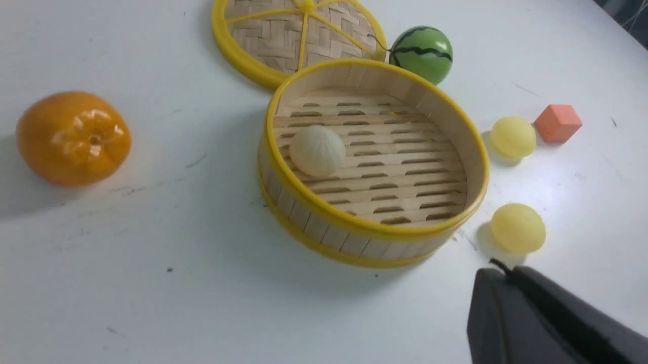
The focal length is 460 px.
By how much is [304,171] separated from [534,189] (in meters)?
0.30

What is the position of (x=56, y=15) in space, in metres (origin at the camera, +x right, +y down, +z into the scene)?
(-0.301, -0.193, 0.512)

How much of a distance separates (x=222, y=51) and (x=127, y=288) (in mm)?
297

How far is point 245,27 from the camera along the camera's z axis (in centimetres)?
54.3

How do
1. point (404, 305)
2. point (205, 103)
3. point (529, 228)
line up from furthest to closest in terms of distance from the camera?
1. point (205, 103)
2. point (529, 228)
3. point (404, 305)

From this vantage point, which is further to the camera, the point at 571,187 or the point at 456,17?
the point at 456,17

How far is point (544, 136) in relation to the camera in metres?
0.58

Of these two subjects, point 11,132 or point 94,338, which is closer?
point 94,338

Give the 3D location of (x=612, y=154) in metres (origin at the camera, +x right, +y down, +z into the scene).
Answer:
(0.390, -0.045, 0.625)

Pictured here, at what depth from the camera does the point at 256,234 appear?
0.41 m

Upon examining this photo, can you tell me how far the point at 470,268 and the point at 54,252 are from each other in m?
0.36

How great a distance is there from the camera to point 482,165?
1.446ft

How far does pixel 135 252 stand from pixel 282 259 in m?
0.12

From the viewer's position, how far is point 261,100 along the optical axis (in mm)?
511

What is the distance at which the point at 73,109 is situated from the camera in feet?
1.16

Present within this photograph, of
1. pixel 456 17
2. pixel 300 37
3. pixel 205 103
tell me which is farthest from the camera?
pixel 456 17

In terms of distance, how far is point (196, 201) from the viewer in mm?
415

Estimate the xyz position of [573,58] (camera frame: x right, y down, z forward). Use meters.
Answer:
(0.403, -0.212, 0.752)

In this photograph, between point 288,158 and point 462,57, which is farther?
point 462,57

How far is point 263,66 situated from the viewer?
0.52 metres

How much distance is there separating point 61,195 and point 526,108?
56.9 centimetres

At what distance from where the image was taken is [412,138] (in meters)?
0.49

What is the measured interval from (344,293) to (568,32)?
26.68 inches
